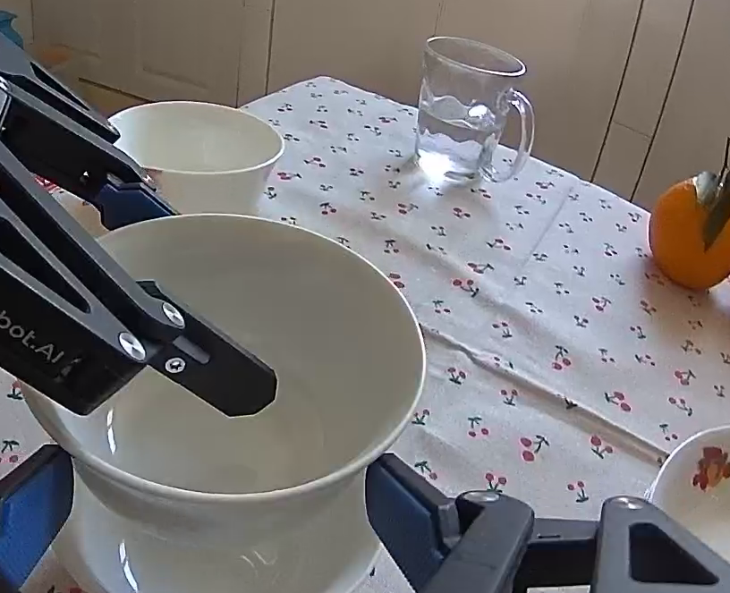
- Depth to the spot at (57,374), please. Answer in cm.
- 11.4 cm.
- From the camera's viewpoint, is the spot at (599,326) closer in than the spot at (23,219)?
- Nope.
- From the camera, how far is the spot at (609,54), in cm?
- 107.2 cm.
